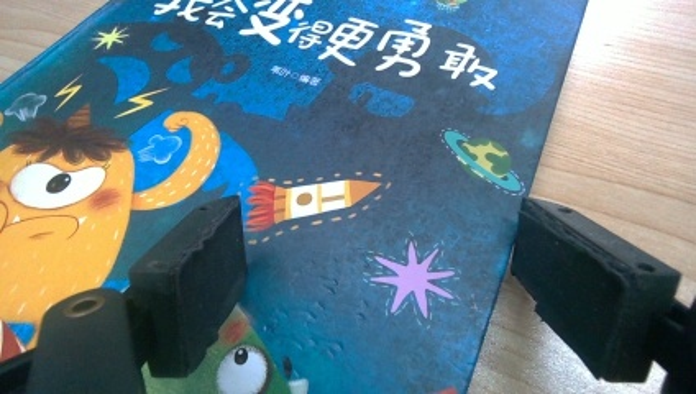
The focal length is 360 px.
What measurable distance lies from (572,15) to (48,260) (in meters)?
0.215

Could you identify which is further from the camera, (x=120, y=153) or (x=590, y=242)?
(x=120, y=153)

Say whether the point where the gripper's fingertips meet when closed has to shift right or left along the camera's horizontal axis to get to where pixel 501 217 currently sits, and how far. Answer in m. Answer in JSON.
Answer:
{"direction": "right", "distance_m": 0.034}

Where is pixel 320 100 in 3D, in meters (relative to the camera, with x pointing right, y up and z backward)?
(-0.010, 0.037, -0.135)

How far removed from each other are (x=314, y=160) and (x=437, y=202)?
0.043m

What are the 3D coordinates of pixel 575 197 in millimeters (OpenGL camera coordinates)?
(77, 0, -119)

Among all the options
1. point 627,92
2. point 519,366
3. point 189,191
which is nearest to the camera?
point 519,366

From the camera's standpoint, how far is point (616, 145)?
128 millimetres

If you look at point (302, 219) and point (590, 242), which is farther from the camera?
point (302, 219)

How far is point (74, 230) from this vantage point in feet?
0.385

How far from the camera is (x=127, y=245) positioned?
4.42 inches

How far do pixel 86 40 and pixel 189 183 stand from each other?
0.114 meters

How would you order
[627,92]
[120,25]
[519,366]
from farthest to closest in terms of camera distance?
1. [120,25]
2. [627,92]
3. [519,366]

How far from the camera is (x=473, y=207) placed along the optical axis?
4.22 inches

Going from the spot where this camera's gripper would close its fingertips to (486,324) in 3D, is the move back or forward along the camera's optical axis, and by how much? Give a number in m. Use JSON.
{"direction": "back", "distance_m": 0.021}

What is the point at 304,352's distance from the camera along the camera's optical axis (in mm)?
91

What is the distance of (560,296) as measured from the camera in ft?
0.245

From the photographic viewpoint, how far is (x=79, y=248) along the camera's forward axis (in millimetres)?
114

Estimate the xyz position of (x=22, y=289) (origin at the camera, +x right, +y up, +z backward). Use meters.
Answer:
(-0.100, -0.028, -0.109)

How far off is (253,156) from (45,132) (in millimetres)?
92

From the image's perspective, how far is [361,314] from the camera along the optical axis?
0.095 metres

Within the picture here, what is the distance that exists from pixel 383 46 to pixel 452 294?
104mm

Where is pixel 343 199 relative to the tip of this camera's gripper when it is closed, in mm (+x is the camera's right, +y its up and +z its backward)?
(-10, 8, 0)

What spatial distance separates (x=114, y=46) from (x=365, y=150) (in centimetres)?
13.6

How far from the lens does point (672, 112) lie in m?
0.132

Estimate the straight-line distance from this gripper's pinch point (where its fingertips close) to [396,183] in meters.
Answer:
0.015

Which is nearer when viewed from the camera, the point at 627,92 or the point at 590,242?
the point at 590,242
